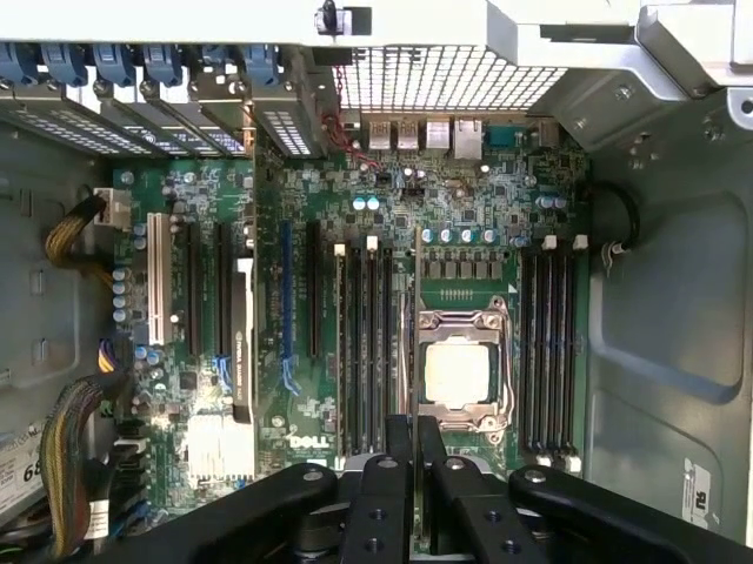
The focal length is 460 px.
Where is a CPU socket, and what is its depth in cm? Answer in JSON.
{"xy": [464, 346], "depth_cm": 30.9}
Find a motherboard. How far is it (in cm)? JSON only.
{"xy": [301, 300], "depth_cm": 31.3}
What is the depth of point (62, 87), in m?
0.198
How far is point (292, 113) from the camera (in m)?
0.216
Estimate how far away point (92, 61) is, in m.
0.191
